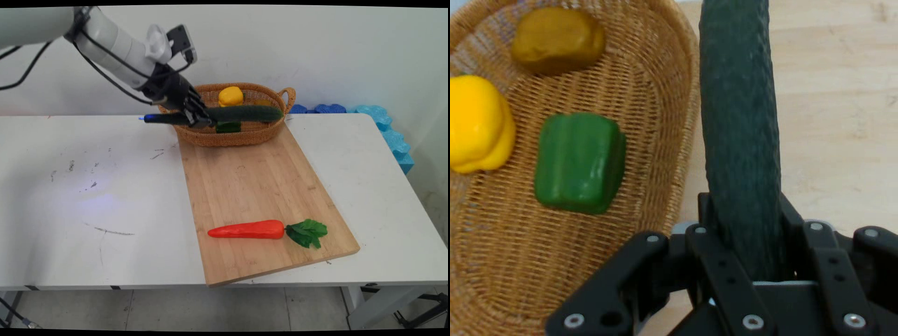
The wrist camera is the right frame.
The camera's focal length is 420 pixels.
Nearer to camera: the yellow pepper at (x=474, y=126), or the cucumber at (x=740, y=134)?
a) the yellow pepper
b) the cucumber
b) the cucumber

Nearer to camera: the basket at (x=661, y=84), or the green pepper at (x=579, y=164)?
a) the basket
b) the green pepper
b) the green pepper

Nearer to camera: the point at (x=536, y=95), or the point at (x=837, y=191)?
a) the point at (x=837, y=191)
b) the point at (x=536, y=95)
a) the point at (x=837, y=191)

Nearer to camera: the point at (x=827, y=284), or the point at (x=772, y=122)?
a) the point at (x=827, y=284)
b) the point at (x=772, y=122)
a) the point at (x=827, y=284)

Nearer to camera: the point at (x=795, y=292), or the point at (x=618, y=98)?
a) the point at (x=795, y=292)
b) the point at (x=618, y=98)
a) the point at (x=795, y=292)

The point at (x=456, y=61) is how far from the camera?
a) 40.2cm
b) 68.6cm
c) 23.6cm
d) 13.8cm
a) 40.2cm

How far are the cucumber at (x=740, y=134) and the yellow pepper at (x=474, y=126) from each other?
a) 5.8cm
b) 27.2cm
c) 12.5cm
b) 27.2cm

How far are the green pepper at (x=579, y=164) and the basket at (x=661, y=84) from each other?
a) 65.2cm
b) 12.5cm
c) 37.6cm
d) 21.6cm
b) 12.5cm

